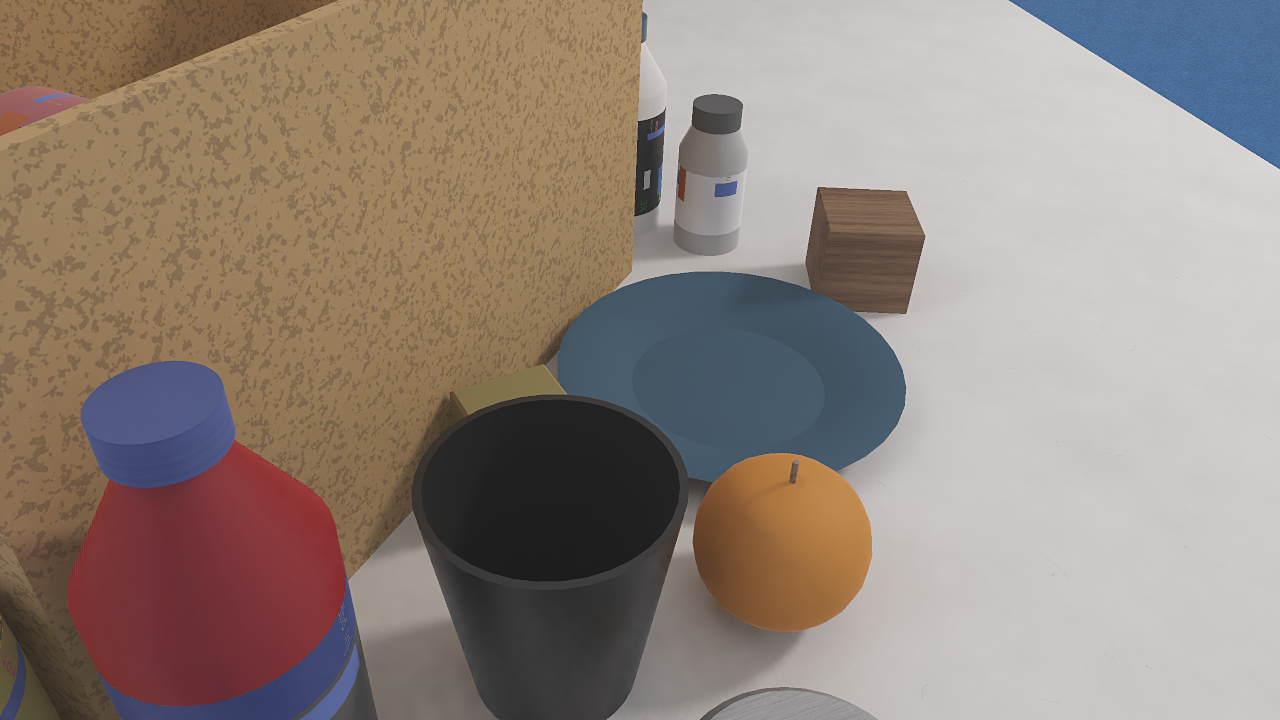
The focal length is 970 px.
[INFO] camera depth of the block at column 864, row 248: 547 millimetres.
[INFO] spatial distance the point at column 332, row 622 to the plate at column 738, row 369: 300 millimetres.
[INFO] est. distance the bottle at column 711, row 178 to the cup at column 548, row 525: 285 millimetres.
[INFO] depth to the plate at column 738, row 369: 518 millimetres.
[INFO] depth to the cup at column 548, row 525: 374 millimetres.
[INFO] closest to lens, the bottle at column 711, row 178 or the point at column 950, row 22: The bottle at column 711, row 178.
